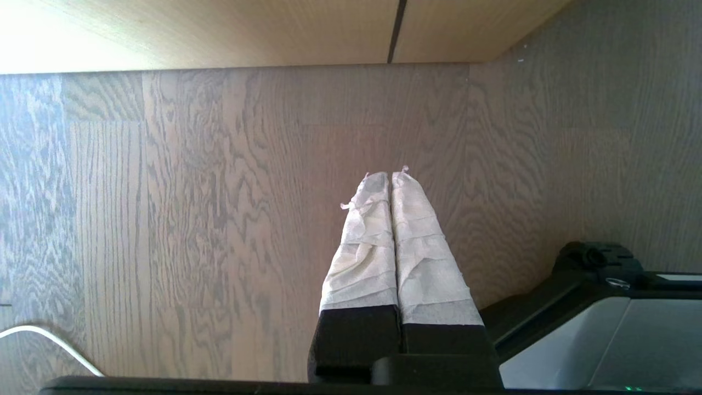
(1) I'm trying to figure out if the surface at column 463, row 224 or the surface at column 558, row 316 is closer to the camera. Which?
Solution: The surface at column 558, row 316
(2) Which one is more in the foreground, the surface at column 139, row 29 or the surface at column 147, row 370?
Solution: The surface at column 139, row 29
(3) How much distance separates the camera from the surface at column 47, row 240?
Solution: 64.6 cm
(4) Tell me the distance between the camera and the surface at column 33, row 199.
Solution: 63.2 cm
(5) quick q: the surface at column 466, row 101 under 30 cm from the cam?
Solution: Nope
